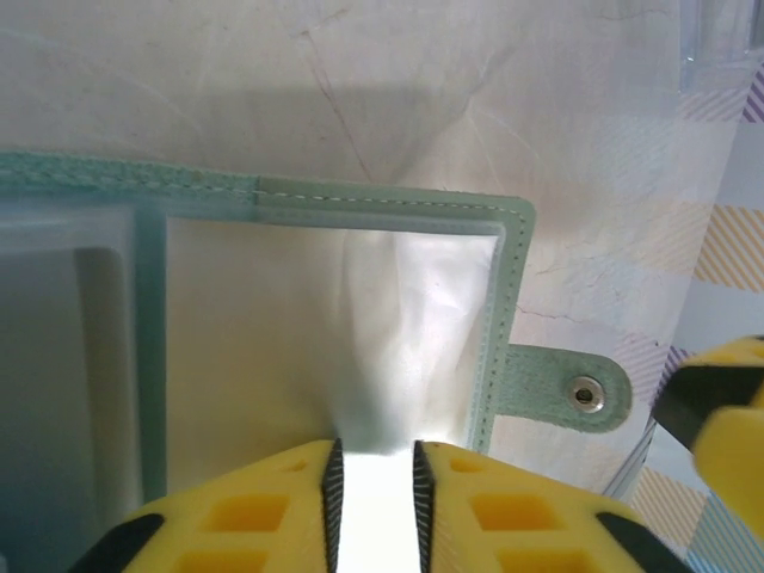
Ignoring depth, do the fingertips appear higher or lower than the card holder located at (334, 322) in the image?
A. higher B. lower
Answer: B.
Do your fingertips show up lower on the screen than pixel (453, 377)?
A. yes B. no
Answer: A.
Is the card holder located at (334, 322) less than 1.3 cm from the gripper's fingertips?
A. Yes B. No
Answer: B.
